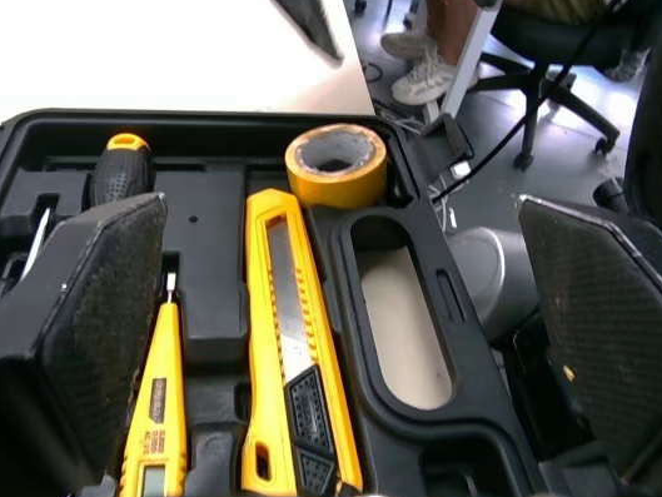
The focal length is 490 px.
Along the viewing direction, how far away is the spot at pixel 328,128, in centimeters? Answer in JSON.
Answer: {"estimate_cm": 23.0}
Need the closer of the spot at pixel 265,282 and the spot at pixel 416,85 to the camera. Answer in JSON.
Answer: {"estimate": "spot at pixel 265,282"}
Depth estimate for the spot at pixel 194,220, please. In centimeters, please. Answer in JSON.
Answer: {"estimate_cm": 21.0}
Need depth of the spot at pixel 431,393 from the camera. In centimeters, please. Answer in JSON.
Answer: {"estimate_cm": 19.4}
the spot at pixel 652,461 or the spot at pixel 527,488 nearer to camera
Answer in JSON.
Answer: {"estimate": "spot at pixel 652,461"}
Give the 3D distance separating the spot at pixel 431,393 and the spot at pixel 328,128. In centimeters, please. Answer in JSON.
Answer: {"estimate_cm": 12.5}
